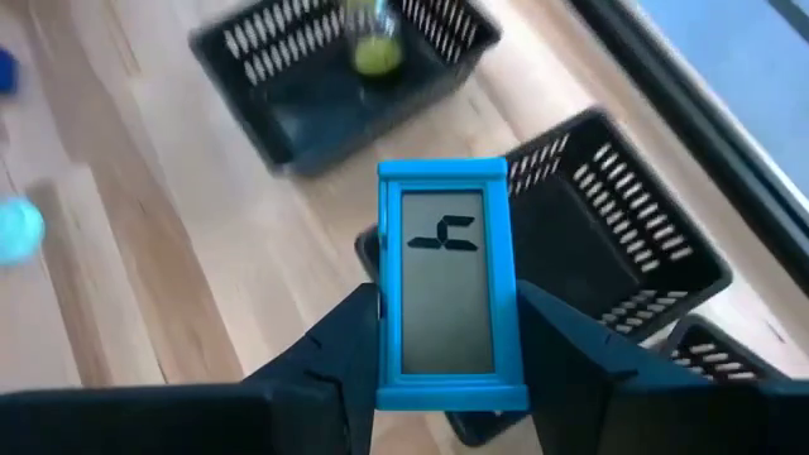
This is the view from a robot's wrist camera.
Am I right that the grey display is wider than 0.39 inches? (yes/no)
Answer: yes
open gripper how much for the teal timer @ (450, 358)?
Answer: 1.3 inches
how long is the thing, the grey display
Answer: 1.8 inches
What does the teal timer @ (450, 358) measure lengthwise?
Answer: 2.4 inches
